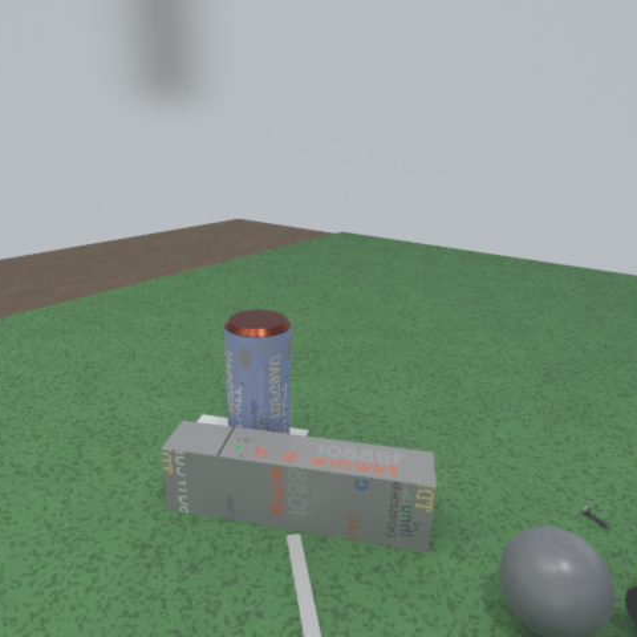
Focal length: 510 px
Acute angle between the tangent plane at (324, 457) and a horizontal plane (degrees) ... 0 deg
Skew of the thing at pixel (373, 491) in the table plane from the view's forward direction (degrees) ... 82 deg
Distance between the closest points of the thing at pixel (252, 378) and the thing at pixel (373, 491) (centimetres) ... 1.0 centimetres
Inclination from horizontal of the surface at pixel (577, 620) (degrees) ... 81 deg
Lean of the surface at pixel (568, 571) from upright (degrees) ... 56 deg
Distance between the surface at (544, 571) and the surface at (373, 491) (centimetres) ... 10.8 centimetres
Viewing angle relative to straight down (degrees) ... 70 deg
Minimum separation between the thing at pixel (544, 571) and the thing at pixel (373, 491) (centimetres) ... 4.6 centimetres
